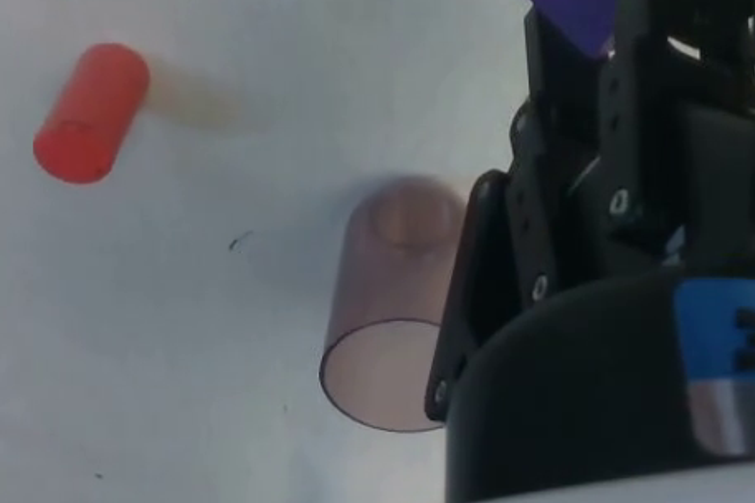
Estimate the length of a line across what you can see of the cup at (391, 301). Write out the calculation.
Real size ≈ 11.2 cm
Endpoints: (376, 428), (406, 178)
Apparent size = √((406 − 376)² + (428 − 178)²) = 252 px
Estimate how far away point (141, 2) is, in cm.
40.8
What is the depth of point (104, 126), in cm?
38.1
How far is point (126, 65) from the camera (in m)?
0.412
